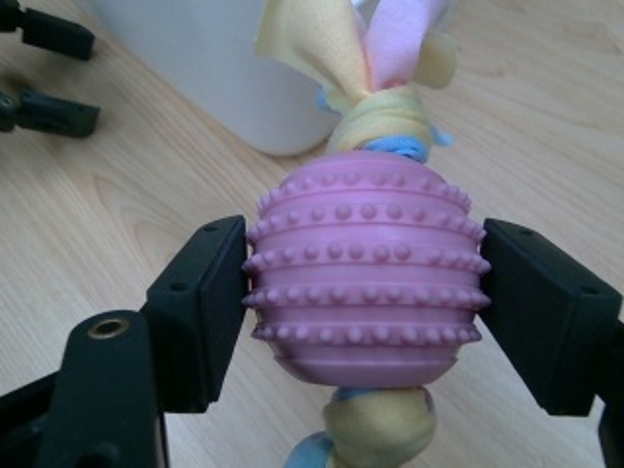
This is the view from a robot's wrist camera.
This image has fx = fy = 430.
Is pixel <322, 326> more distant from the camera than 20 centimeters? (yes/no)
No
Depth estimate for pixel <451, 394>, please. [centimeters] Just the number.
19.0
Distance between pixel <533, 149> and pixel <429, 348> please
[centimeters] Just the number.
20.6
I want the one farther from the camera, pixel <412, 422> or pixel <533, 149>.
pixel <533, 149>
I need to know: is pixel <225, 433> nearer the camera than pixel <350, 422> is? (yes/no)
No
Depth to pixel <429, 348>, please. [centimeters] Just the number.
7.7
How far do you reckon pixel <350, 422> is from pixel <451, 394>? [centimeters] Just the number.
13.0
